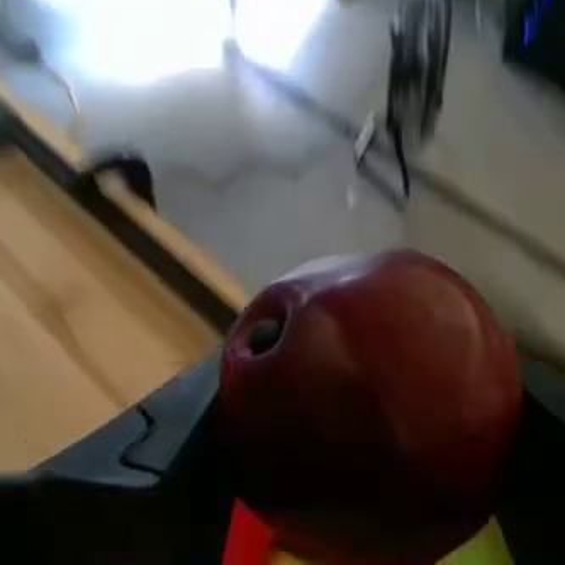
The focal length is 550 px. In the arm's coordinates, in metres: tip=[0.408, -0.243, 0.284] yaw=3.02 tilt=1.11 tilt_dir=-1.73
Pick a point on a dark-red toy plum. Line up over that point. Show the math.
Dark-red toy plum: pixel (369, 399)
Spot straight below the gripper: (364, 354)
Gap right in the picture ≈ -0.005 m
Gap up in the picture ≈ -0.025 m
Picture right, in the arm's axes = (cos(yaw), sin(yaw)) = (cos(3.02), sin(3.02)) = (-0.993, 0.121)
Picture up, in the arm's axes = (-sin(yaw), cos(yaw)) = (-0.121, -0.993)
Move = gap right × picture right + gap up × picture up = -0.005 × (-0.993, 0.121) + (-0.025) × (-0.121, -0.993) = (0.008, 0.024) m
Target = tip + move = (0.408, -0.243) + (0.008, 0.024) = (0.416, -0.219) m
Distance to move = √(0.008² + 0.024²) = 0.025 m
Lined up before the move (within 0.02 m)? 0.025 ≥ 0.02, so no
